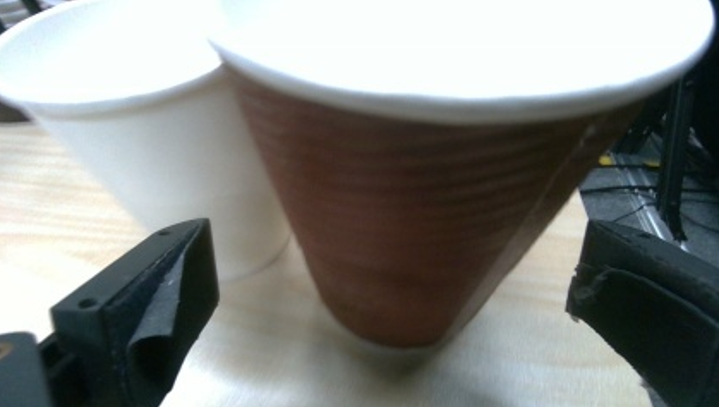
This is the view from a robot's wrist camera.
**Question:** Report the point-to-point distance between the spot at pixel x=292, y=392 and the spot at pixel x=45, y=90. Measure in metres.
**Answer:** About 0.113 meters

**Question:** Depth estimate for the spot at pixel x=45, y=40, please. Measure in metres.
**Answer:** About 0.103 meters

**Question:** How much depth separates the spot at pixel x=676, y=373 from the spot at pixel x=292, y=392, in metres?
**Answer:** About 0.058 meters

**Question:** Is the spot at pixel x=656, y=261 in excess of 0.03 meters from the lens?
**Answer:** Yes

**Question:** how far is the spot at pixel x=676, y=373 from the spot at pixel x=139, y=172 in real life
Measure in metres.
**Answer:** About 0.121 meters

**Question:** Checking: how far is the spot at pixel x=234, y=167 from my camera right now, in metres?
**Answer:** About 0.104 meters

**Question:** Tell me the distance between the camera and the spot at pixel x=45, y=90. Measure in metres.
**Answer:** About 0.098 meters

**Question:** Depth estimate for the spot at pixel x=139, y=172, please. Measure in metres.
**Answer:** About 0.094 meters

